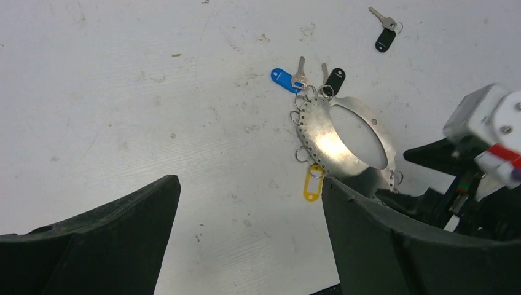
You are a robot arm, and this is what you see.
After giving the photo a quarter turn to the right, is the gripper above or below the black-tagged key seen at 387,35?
above
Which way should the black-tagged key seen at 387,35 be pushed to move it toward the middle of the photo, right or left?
left
